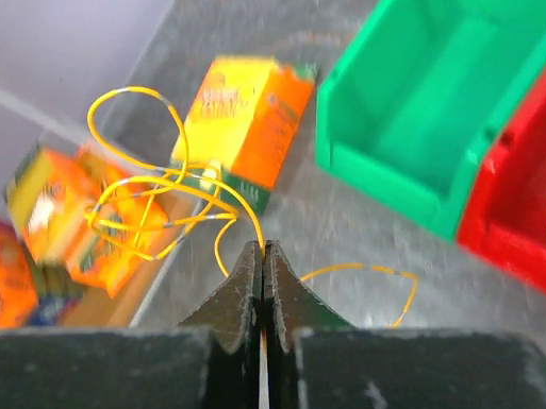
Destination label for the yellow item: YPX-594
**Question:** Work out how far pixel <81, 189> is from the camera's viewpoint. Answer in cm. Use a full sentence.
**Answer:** From the viewpoint of this photo, pixel <81, 189> is 38.7 centimetres away.

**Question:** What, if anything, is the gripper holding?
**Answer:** The gripper is holding a thin yellow cable.

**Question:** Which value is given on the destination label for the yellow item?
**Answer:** YPX-594

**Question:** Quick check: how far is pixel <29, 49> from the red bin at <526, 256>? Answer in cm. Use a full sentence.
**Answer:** A straight line from pixel <29, 49> to the red bin at <526, 256> would be 57.6 centimetres long.

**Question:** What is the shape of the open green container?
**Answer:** The green container is rectangular.

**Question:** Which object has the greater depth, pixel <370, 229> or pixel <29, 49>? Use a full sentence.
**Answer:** In terms of distance to the camera, between pixel <370, 229> and pixel <29, 49> the larger belongs to pixel <29, 49>.

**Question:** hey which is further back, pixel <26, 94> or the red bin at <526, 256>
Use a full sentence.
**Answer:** From the camera's viewpoint, the farther of pixel <26, 94> and the red bin at <526, 256> is pixel <26, 94>.

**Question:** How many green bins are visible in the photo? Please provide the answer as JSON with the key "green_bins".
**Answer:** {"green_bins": 1}

